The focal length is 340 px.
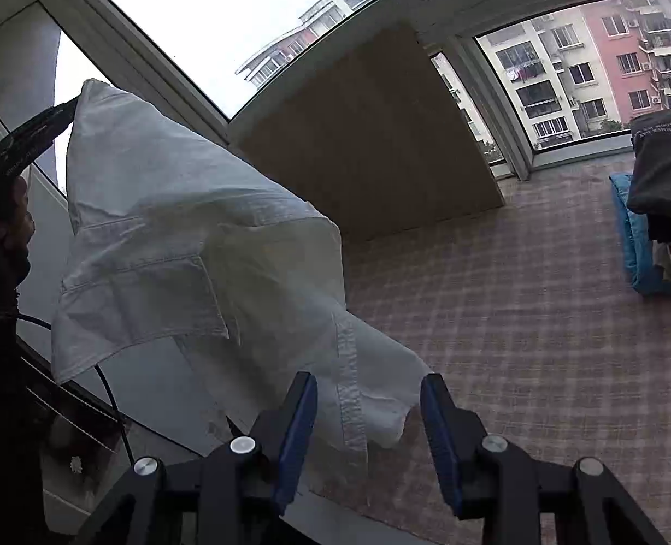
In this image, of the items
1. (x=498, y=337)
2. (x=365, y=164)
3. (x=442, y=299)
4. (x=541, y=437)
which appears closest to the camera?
(x=541, y=437)

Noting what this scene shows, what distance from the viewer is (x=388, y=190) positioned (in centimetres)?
70.5

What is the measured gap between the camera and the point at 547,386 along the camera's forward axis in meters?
0.308

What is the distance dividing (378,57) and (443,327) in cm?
47.3

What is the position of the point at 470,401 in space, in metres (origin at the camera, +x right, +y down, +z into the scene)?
(0.164, 0.158, 0.368)

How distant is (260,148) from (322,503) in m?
0.771

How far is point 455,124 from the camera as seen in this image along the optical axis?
528 millimetres

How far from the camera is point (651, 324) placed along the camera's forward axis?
0.822 feet

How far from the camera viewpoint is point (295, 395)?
0.099 metres

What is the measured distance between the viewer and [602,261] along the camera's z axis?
1.140 feet

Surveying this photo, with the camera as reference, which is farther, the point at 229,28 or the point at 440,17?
the point at 229,28

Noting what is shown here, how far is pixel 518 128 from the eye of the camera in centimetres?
55.3

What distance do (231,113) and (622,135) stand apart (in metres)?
0.930

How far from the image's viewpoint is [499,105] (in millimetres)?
525

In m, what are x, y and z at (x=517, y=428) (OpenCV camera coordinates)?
(0.199, 0.172, 0.303)

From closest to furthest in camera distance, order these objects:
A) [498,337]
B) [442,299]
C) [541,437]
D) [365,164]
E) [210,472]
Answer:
[210,472] → [541,437] → [498,337] → [442,299] → [365,164]

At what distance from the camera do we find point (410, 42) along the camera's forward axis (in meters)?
0.457

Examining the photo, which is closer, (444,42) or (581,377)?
(581,377)

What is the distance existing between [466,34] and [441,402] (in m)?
0.623

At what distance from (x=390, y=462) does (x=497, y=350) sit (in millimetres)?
203

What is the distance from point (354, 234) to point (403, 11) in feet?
1.807

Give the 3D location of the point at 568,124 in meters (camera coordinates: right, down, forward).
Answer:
(0.447, -0.305, 0.497)

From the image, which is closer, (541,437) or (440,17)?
(541,437)
